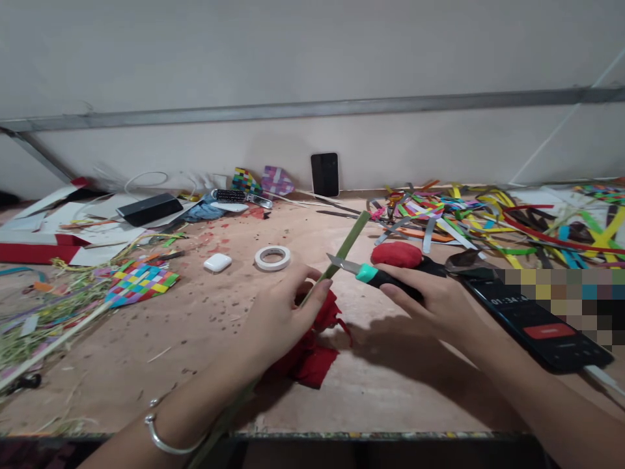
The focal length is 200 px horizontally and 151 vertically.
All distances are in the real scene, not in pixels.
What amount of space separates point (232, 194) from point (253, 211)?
8.3 centimetres

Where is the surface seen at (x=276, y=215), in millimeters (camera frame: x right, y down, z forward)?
(-96, -67, 542)

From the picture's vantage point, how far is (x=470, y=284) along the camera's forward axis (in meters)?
0.344

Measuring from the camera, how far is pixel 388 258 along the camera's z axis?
36.7cm

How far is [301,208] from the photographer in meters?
0.572

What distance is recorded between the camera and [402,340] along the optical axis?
27.7cm

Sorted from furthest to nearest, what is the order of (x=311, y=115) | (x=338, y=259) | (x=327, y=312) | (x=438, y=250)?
(x=311, y=115) > (x=438, y=250) > (x=327, y=312) > (x=338, y=259)

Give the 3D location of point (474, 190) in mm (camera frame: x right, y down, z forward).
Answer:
(480, -175, 624)

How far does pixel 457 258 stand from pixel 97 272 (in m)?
0.686

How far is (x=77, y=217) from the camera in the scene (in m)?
0.519

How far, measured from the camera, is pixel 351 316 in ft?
1.003

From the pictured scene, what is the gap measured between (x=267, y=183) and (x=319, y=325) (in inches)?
19.73

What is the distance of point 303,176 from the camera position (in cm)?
59.6

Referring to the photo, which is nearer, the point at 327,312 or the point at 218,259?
the point at 327,312

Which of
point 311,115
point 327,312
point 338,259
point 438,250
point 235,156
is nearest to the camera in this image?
point 338,259

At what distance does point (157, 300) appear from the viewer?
336 mm

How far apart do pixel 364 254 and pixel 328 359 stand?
23.7 cm

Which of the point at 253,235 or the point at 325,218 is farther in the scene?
the point at 325,218

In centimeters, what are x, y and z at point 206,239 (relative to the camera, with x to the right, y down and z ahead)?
(-24.7, 1.4, 46.8)

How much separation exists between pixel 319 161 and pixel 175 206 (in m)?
0.421

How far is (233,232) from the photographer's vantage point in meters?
0.486

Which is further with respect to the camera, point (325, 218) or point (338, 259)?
point (325, 218)

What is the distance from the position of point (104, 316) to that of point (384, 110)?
746 mm
